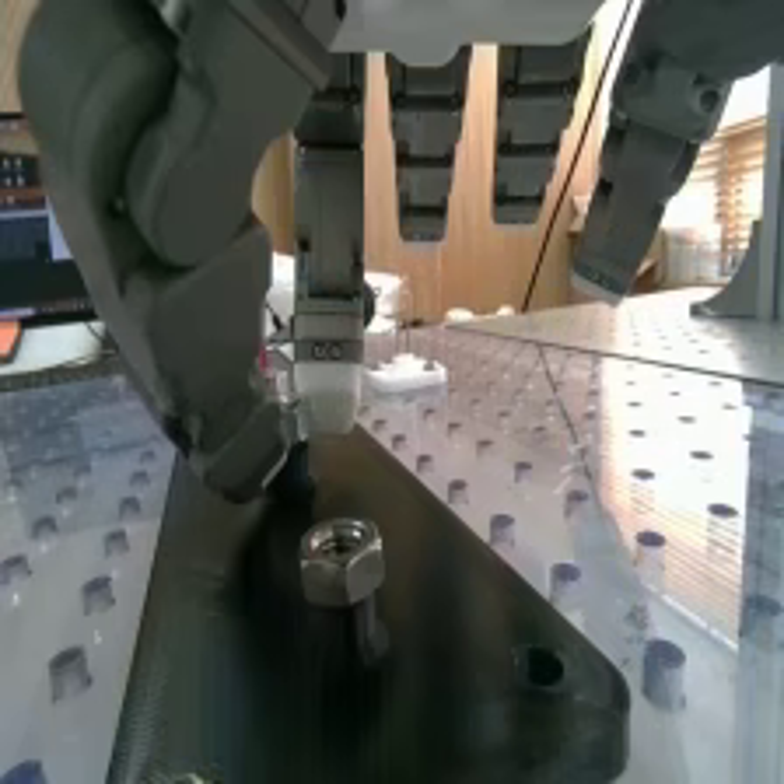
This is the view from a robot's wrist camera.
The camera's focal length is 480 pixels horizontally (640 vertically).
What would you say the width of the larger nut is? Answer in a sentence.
It's about 1.2 centimetres across.

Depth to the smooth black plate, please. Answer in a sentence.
That's 7.3 centimetres.

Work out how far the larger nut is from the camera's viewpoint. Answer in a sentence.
That's 7.1 centimetres.

